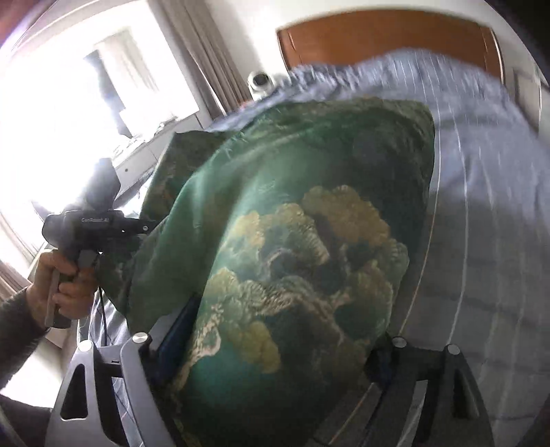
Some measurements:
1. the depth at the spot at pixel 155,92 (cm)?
183.8 centimetres from the camera.
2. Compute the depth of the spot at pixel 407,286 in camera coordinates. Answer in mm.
The camera is 137 millimetres from the spot at pixel 407,286.
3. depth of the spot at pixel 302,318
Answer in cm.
Approximately 6.6 centimetres.
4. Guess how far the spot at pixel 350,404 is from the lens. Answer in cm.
Close to 9.3 centimetres.
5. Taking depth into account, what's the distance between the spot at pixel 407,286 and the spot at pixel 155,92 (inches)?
112.9 inches or so.
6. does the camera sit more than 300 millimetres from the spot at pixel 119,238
No
